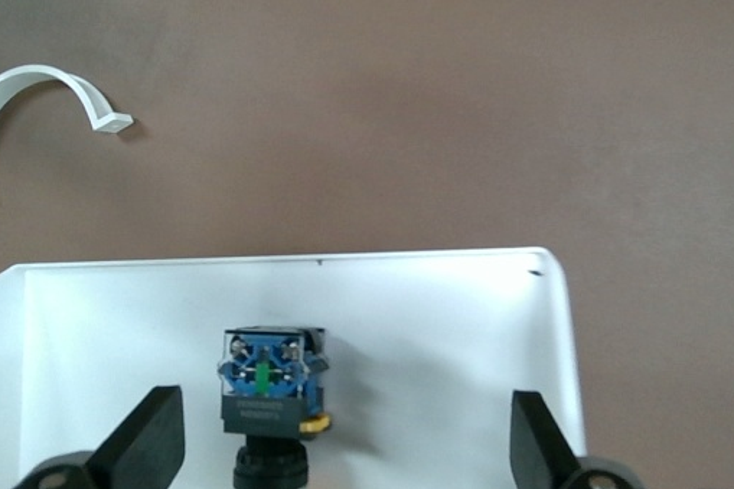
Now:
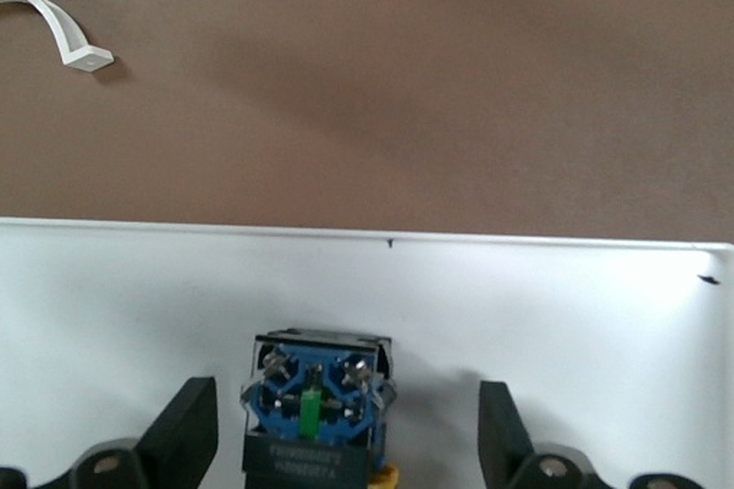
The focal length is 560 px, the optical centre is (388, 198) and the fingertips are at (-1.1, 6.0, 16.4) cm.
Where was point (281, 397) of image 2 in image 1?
[244, 369]
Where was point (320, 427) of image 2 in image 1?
[269, 387]
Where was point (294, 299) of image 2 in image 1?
[258, 304]
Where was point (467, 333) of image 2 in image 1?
[376, 320]
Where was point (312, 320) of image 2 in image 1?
[271, 318]
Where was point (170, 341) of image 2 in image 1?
[177, 340]
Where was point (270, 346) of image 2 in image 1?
[235, 337]
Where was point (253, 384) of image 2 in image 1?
[225, 362]
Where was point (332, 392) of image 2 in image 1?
[276, 364]
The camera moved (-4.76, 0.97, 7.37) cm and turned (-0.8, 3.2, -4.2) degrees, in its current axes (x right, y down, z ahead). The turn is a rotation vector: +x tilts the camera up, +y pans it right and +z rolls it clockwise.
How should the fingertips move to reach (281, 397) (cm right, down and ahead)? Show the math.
Match in image 1: (244, 369)
Lens distortion: small
Without the rotation = (244, 369) rotated by (0.8, -3.2, 4.2) degrees = (199, 351)
Parallax in x = 199 − 281 = -82 px
Pixels from centre = 199 − 388 = -189 px
Depth = (focal length × move right − pixels from centre × move ahead) / parallax = (560 × (-4.76) − (-189) × 7.37) / (-82) = (-2665.6 − (-1392.93)) / (-82) = -1272.67 / (-82) = 15.5 cm
Right of the camera = (x − centre x) × depth / focal length = (281 − 388) × 15.5 / 560 = -3.0 cm
Down from the camera = (y − centre y) × depth / focal length = (397 − 198) × 15.5 / 560 = 5.5 cm
Offset = (right, down, depth) − fingertips = (-3.0, 5.5, 15.5) − (-1.1, 6.0, 16.4) = (-1.9, -0.5, -0.9) cm
Between the fingers? yes
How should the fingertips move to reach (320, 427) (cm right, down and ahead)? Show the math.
Match in image 1: (269, 387)
Lens distortion: small
Without the rotation = (269, 387) rotated by (0.8, -3.2, 4.2) degrees = (223, 371)
Parallax in x = 223 − 320 = -97 px
Pixels from centre = 223 − 388 = -165 px
Depth = (focal length × move right − pixels from centre × move ahead) / parallax = (560 × (-4.76) − (-165) × 7.37) / (-97) = (-2665.6 − (-1216.05)) / (-97) = -1449.55 / (-97) = 14.9 cm
Right of the camera = (x − centre x) × depth / focal length = (320 − 388) × 14.9 / 560 = -1.8 cm
Down from the camera = (y − centre y) × depth / focal length = (427 − 198) × 14.9 / 560 = 6.1 cm
Offset = (right, down, depth) − fingertips = (-1.8, 6.1, 14.9) − (-1.1, 6.0, 16.4) = (-0.7, 0.1, -1.5) cm
Between the fingers? yes
